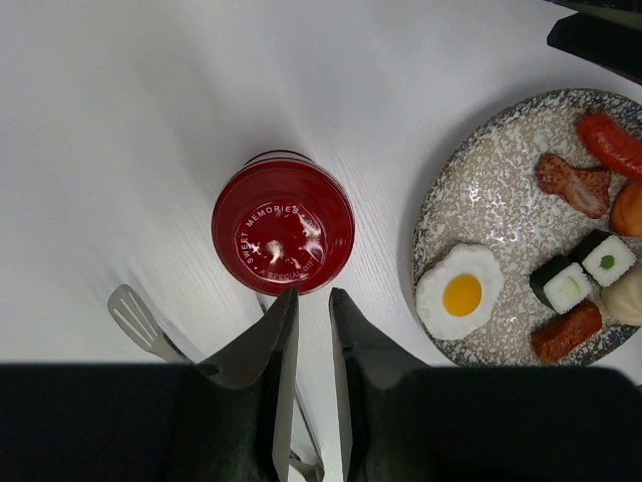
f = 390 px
**Question:** What's the red lid's width?
**Answer:** 8.1 cm

**Question:** Let me check the distance from the food located at <455, 296> to the red lid located at <282, 220>.
**Answer:** 20.4 cm

**Question:** how wide would u say the food located at <455, 296> is
**Answer:** 8.7 cm

**Question:** Compare the depth of the speckled plate and the red lid; which is closer to the camera?
**Answer:** The red lid

**Question:** How far away from the viewer does the food located at <455, 296> sit?
**Answer:** 34.7 cm

